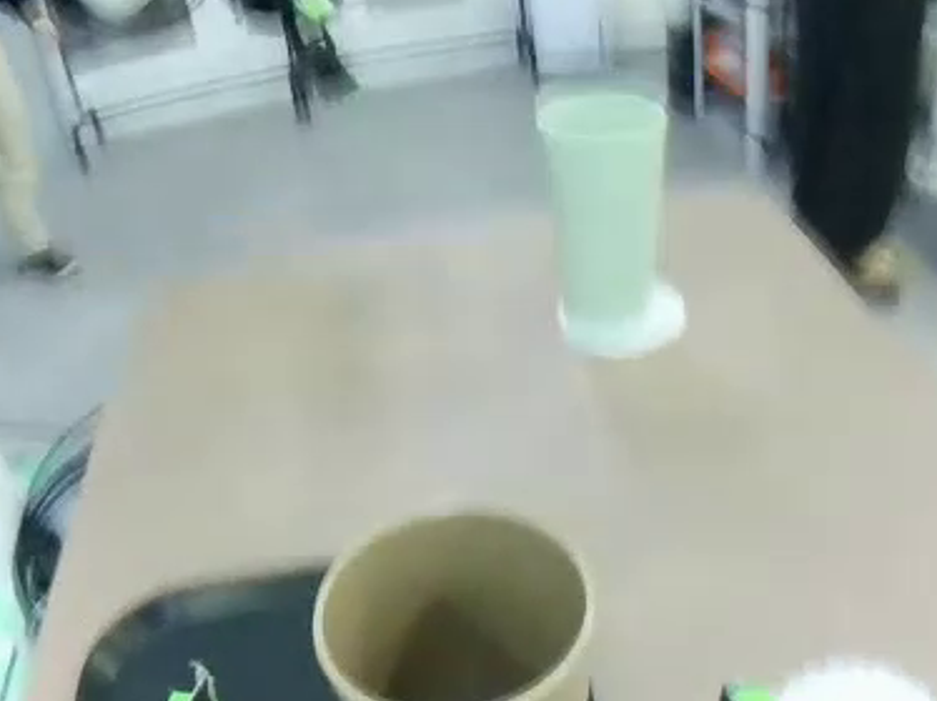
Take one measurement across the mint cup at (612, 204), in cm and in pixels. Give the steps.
Physical size ≈ 19.1 cm
Endpoints: (599, 93), (631, 354)
Size in pixels = √((631 − 599)² + (354 − 93)²) = 263 px
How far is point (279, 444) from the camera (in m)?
0.612
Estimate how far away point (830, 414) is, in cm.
56.4
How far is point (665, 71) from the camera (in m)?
3.566
